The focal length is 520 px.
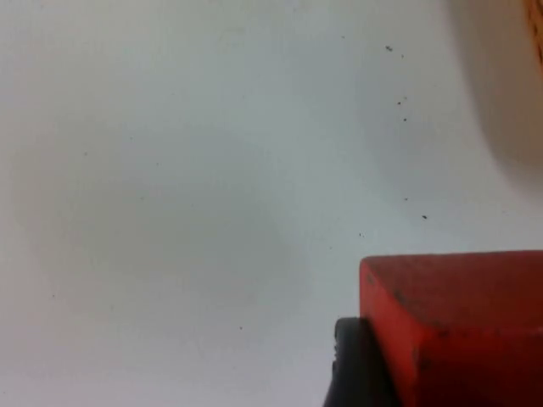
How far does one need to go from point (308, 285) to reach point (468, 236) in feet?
0.302

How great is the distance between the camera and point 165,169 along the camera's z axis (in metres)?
0.281

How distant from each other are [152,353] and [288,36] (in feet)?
0.612

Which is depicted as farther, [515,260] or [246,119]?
[246,119]

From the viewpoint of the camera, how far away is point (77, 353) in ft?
0.880

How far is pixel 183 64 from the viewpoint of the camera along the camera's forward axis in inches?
11.33

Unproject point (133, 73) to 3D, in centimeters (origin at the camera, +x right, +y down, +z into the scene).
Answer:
(-7.7, -7.6, 28.6)

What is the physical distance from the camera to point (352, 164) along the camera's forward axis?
28.7cm

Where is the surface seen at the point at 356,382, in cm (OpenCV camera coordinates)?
(1.3, 2.8, 8.6)

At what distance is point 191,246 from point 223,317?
41 mm

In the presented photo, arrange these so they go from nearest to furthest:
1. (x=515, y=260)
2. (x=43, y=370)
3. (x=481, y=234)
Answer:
(x=515, y=260) → (x=43, y=370) → (x=481, y=234)

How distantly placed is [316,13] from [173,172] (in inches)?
4.75

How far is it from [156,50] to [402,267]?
217 millimetres

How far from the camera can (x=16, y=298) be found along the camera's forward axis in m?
0.269

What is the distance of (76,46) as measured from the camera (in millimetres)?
286

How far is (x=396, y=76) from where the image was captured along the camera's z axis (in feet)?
0.964

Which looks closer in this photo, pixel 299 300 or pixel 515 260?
pixel 515 260

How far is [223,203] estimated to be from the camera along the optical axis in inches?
11.05

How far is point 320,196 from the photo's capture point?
0.284 m

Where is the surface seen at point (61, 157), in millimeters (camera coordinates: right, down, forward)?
(-113, -29, 278)

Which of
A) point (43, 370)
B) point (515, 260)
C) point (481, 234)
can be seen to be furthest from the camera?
point (481, 234)

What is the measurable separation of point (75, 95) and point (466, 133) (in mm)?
215

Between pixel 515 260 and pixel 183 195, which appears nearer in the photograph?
pixel 515 260
